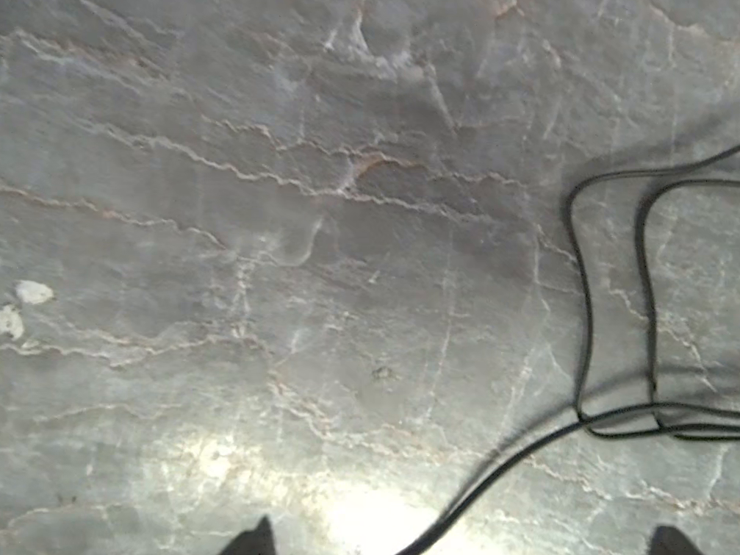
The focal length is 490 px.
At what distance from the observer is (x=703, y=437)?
0.429 feet

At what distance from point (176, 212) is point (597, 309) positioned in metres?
0.113

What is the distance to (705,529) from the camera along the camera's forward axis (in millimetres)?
142

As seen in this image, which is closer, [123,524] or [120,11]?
[120,11]

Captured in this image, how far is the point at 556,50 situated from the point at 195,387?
124 mm

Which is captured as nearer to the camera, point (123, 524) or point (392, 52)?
point (392, 52)

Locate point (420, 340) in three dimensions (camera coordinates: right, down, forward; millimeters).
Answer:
(15, 16, 134)

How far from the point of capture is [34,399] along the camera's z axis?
0.140 m

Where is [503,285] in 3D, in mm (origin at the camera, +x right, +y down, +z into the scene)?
(37, 2, 131)

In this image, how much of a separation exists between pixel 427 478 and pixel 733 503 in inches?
3.87

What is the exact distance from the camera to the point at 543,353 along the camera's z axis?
0.134 metres

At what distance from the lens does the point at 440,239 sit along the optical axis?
130mm

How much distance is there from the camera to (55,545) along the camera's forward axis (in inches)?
5.77

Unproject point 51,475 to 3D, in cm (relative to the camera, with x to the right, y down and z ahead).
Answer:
(-8.1, 4.8, 14.3)

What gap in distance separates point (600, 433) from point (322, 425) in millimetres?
80

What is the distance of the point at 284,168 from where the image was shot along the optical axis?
0.422 feet

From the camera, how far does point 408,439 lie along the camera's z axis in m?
0.139

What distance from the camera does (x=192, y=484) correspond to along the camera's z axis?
14.3cm

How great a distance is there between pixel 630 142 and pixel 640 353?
2.21 inches

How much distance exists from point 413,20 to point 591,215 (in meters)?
0.066
